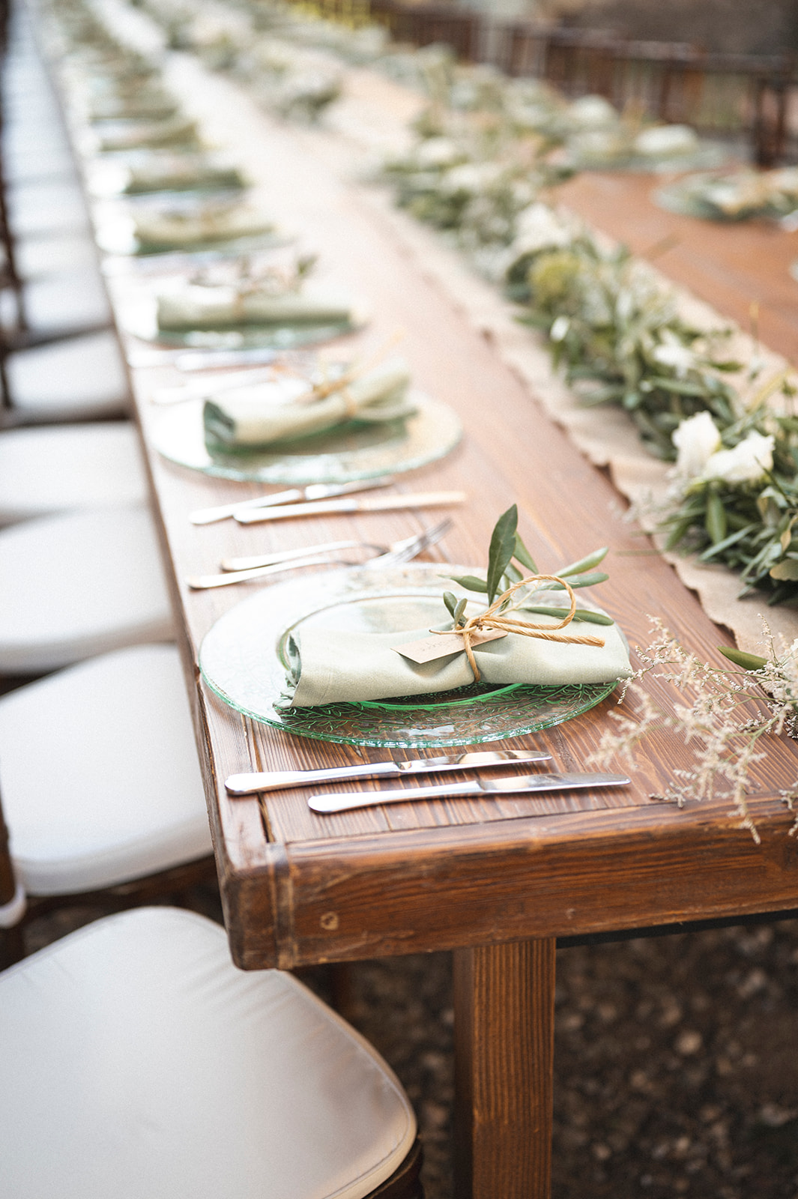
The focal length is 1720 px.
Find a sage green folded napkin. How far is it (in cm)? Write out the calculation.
Position in the image: (403, 677)
Edge pixels: (288, 674), (628, 655)
Size in the image = √((628 - 288)² + (674 - 655)²) = 341 px
Physical size ≈ 23.4 cm
Depth = focal length · physical size / size in the image = 1720 · 23.4 / 341 = 118.0 cm
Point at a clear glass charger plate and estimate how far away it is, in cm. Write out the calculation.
Position in the image: (362, 609)
Edge pixels: (211, 631), (592, 707)
Size in the image = √((592 - 211)² + (707 - 631)²) = 389 px
Physical size ≈ 27.2 cm
Depth = focal length · physical size / size in the image = 1720 · 27.2 / 389 = 120.3 cm
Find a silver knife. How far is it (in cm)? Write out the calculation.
Position in the image: (380, 769)
Edge pixels: (224, 783), (550, 754)
Size in the image = √((550 - 224)² + (783 - 754)²) = 327 px
Physical size ≈ 21.4 cm
Depth = focal length · physical size / size in the image = 1720 · 21.4 / 327 = 112.6 cm
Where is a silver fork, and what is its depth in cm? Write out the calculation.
Position in the image: (315, 560)
Edge pixels: (186, 584), (449, 527)
Size in the image = √((449 - 186)² + (584 - 527)²) = 269 px
Physical size ≈ 21.9 cm
Depth = focal length · physical size / size in the image = 1720 · 21.9 / 269 = 140.0 cm
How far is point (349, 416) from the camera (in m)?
1.62
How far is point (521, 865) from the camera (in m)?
1.08
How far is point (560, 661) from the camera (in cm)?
118.9
